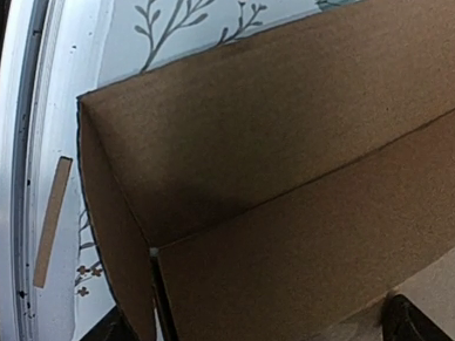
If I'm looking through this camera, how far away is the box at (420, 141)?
143 mm.
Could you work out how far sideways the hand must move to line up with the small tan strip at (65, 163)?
69 mm to the left.
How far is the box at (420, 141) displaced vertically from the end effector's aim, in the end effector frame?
18 mm up.
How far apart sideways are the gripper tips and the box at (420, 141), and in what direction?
61 mm to the right.
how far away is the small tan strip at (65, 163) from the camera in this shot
131 mm.
